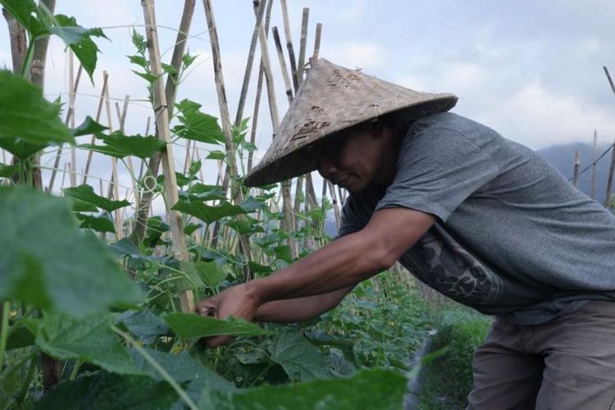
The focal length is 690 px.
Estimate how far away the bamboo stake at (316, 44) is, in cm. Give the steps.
Edges: (319, 22), (314, 60)
Actual size ~ 19.5 cm
Apparent size = sqrt((319 - 314)**2 + (60 - 22)**2) = 38 px
Depth = focal length * actual size / apparent size = 690 * 19.5 / 38 = 354.1 cm
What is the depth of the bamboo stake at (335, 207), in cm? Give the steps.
Edges: (330, 181), (339, 227)
Actual size ~ 28.5 cm
Apparent size = sqrt((339 - 330)**2 + (227 - 181)**2) = 47 px
Depth = focal length * actual size / apparent size = 690 * 28.5 / 47 = 418.4 cm
